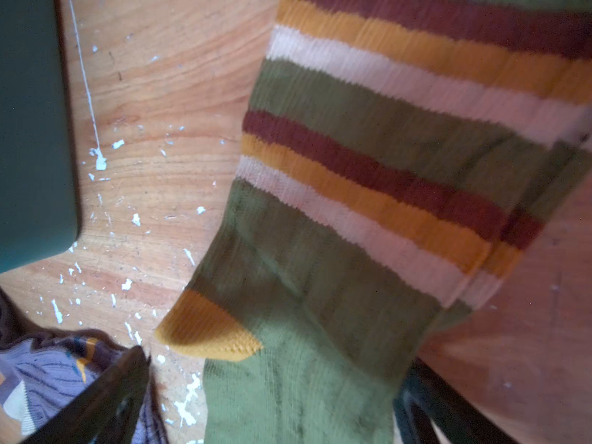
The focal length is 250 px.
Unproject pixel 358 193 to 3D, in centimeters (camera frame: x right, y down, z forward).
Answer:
(2.1, -0.9, 8.9)

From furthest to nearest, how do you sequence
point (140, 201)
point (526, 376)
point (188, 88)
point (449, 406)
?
point (140, 201) → point (188, 88) → point (526, 376) → point (449, 406)

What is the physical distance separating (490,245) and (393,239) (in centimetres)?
2.5

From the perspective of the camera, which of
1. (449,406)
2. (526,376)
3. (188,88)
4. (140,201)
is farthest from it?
(140,201)

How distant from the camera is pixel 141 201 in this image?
13.6cm

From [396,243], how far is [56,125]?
19.7 centimetres

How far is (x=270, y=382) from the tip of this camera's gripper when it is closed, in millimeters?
25

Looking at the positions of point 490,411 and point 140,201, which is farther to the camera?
point 140,201

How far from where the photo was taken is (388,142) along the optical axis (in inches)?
3.34

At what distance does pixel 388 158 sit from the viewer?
8.5 centimetres

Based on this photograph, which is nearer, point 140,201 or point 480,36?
point 480,36

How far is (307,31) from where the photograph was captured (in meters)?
0.088

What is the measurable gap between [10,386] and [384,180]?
373 millimetres

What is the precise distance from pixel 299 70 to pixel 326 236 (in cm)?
5.8

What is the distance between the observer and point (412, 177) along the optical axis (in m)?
0.084

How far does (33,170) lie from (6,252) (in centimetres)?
4.5

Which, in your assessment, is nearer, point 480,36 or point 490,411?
point 480,36

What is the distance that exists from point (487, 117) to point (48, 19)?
22.0 cm

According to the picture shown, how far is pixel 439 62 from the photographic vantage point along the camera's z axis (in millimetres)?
77

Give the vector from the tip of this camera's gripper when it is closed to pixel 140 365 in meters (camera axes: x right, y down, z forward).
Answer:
(-0.043, 0.000, -0.011)

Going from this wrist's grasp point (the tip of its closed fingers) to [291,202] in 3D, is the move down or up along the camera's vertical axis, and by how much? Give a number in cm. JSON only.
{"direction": "up", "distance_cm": 5.5}

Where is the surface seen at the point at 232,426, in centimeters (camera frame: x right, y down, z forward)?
(-3.5, 10.2, 13.2)

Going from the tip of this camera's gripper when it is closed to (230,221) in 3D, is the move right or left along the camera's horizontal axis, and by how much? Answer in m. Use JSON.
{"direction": "left", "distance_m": 0.017}

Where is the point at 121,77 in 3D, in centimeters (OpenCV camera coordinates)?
(-9.8, -7.6, 12.7)

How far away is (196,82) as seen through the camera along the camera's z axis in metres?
0.112

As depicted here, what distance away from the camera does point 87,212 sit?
0.508ft

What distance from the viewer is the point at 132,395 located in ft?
0.260
